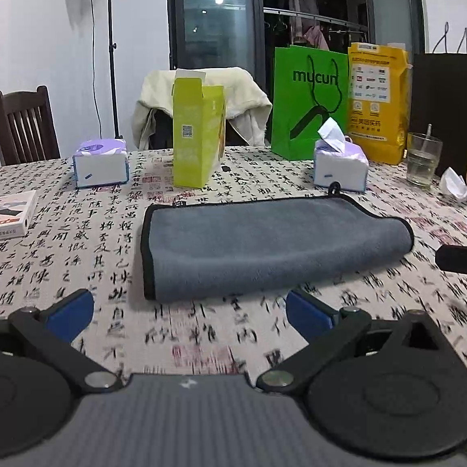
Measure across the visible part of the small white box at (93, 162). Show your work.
Actual span ≈ 10.0 cm
Opposite edges: (73, 165), (128, 159)
Span in pixels = sqrt((128 - 73)^2 + (165 - 159)^2) = 55 px
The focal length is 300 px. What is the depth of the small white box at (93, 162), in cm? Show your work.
Depth = focal length * actual span / span in pixels = 300 * 10.0 / 55 = 54.5 cm
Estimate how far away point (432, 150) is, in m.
0.462
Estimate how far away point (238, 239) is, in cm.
32.5
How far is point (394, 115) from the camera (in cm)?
60.9
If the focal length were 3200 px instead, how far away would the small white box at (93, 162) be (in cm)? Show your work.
Depth = focal length * actual span / span in pixels = 3200 * 10.0 / 55 = 581.8 cm
